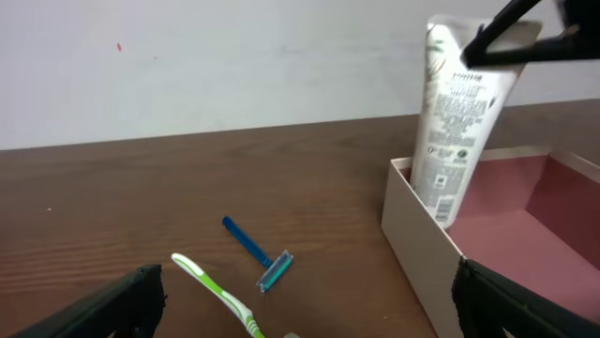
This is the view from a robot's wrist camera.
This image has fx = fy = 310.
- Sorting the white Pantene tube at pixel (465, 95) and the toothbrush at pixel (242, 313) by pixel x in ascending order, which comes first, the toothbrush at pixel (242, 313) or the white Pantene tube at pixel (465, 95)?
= the toothbrush
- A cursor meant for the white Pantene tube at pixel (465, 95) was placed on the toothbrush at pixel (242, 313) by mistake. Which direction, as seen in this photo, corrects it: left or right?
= right
